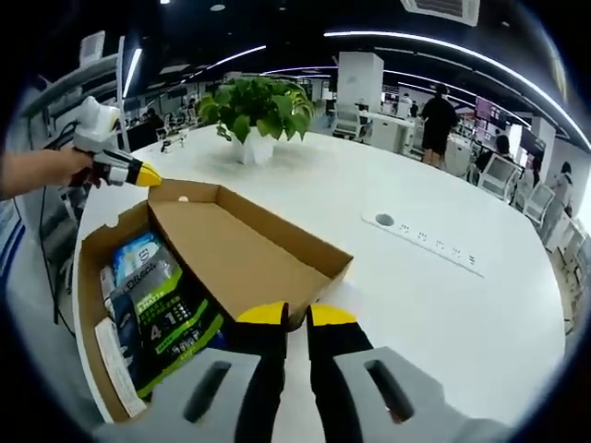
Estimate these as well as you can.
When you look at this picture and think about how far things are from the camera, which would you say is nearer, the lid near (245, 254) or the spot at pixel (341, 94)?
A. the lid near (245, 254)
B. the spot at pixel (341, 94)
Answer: A
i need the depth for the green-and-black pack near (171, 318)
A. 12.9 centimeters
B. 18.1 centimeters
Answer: A
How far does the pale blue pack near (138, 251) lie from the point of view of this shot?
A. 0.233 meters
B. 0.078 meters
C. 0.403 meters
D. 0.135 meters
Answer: A
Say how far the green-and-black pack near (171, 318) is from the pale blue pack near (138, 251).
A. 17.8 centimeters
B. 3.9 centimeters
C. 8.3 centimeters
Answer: A
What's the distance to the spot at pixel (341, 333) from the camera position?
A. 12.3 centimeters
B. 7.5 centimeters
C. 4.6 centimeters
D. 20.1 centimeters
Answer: B
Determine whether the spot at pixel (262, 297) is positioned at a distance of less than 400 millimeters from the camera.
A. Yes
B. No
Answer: A
